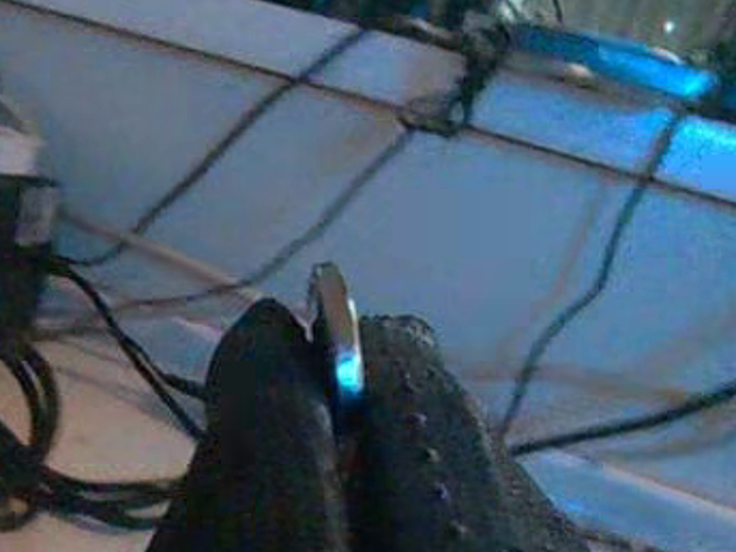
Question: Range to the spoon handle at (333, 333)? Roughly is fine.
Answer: 8 centimetres

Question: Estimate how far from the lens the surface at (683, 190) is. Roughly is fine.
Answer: 49 centimetres

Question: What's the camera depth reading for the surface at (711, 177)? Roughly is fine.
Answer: 48 centimetres

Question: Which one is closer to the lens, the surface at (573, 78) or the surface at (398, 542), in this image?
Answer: the surface at (398, 542)

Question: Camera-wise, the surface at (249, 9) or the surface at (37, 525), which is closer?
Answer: the surface at (37, 525)

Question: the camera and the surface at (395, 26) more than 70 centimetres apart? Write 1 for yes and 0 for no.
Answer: 0

